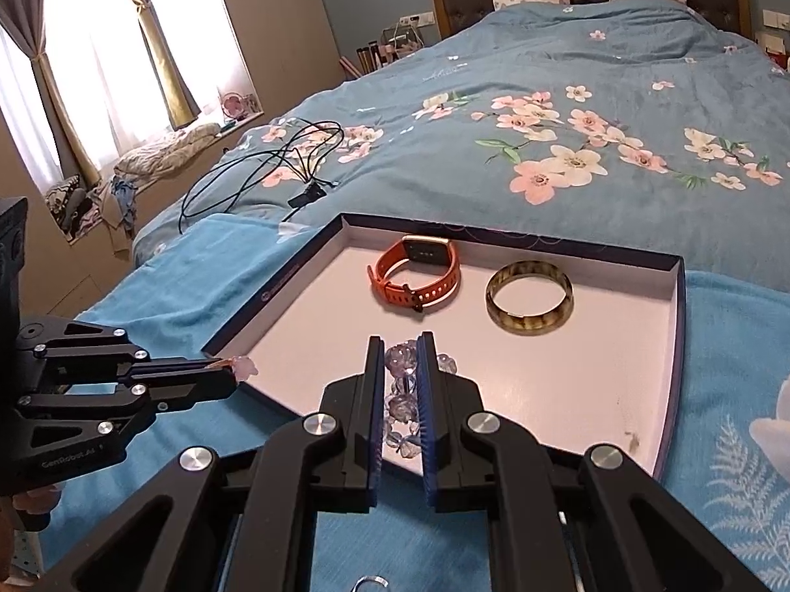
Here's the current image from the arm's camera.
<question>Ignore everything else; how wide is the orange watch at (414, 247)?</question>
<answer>Probably around 6.7 cm.</answer>
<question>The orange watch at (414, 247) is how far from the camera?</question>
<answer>Close to 32.3 cm.</answer>
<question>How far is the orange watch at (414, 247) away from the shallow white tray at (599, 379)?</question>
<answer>The distance is about 17.6 cm.</answer>
